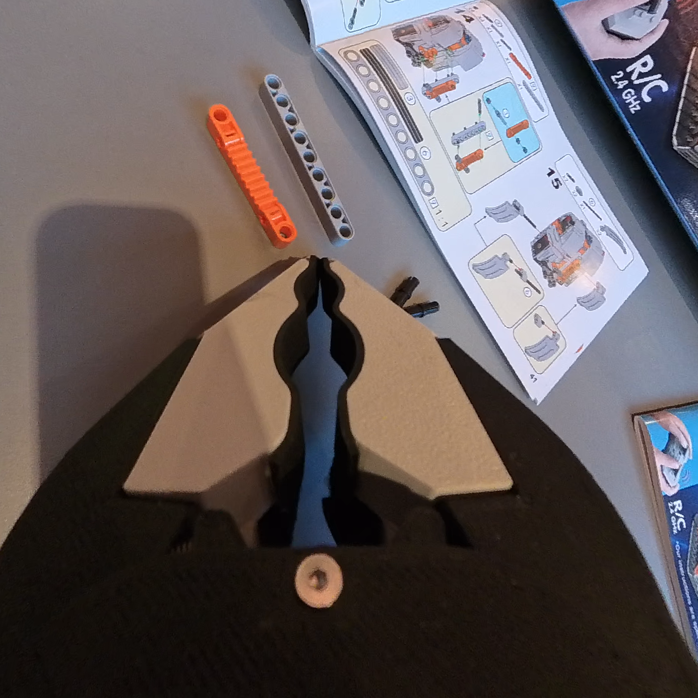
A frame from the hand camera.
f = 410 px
1. which of the open manual at (444, 108) and the grey beam at (307, 160) does the camera see from farther away
the open manual
2. The orange rack at (249, 175) is how far from the camera? No need to be exact. Say it as you would aloud.
one hundred thirty-eight millimetres
3. Judging from the image, how far is point (326, 402) from the open manual at (444, 108)? No need to be exact. Say it as you would aloud.
one hundred forty-five millimetres
